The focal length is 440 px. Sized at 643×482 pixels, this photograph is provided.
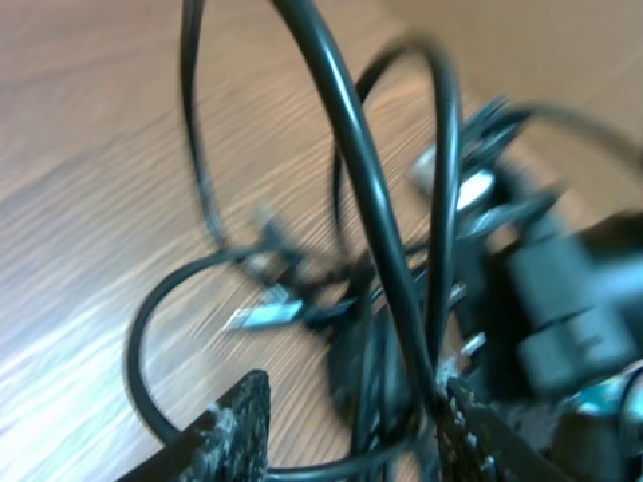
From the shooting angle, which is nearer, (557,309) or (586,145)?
(557,309)

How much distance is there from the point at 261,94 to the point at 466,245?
44.7 cm

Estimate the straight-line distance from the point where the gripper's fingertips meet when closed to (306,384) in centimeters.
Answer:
32.4

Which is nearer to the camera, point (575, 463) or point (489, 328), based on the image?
point (489, 328)

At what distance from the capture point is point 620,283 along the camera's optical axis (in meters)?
0.146

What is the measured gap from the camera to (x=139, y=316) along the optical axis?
0.377m

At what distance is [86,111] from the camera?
449 millimetres

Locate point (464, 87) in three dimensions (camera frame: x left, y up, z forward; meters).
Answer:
(-0.259, 0.278, 0.769)

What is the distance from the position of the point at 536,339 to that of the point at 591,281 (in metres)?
0.026

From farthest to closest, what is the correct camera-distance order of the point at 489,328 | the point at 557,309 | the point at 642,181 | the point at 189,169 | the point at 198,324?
the point at 642,181 → the point at 189,169 → the point at 198,324 → the point at 489,328 → the point at 557,309

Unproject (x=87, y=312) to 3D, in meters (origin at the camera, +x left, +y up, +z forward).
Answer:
(0.186, -0.057, 0.364)

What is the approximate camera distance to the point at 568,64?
2.144 feet

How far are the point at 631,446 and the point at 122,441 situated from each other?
0.370 meters

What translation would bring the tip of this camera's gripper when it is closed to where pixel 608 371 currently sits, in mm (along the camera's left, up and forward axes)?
(-80, -6, 30)

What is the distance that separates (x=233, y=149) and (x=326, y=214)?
0.126m

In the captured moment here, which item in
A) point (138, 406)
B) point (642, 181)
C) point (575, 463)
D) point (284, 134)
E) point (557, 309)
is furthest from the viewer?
point (642, 181)

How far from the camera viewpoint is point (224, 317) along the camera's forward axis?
40.4 centimetres

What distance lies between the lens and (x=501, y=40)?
694 millimetres

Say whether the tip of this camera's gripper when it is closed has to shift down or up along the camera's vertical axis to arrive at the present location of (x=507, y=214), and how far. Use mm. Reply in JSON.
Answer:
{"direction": "up", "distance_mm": 44}

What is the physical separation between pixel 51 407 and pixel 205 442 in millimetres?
326

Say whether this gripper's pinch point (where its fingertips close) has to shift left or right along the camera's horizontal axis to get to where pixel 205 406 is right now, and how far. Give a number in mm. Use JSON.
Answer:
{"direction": "left", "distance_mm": 101}

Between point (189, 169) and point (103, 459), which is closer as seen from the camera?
point (103, 459)

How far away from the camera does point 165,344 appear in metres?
0.374

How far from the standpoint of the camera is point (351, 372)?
0.602 ft

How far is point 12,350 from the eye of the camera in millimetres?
333

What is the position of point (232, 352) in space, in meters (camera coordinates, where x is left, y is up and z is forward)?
(0.077, -0.098, 0.392)

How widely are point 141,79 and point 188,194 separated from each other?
152mm
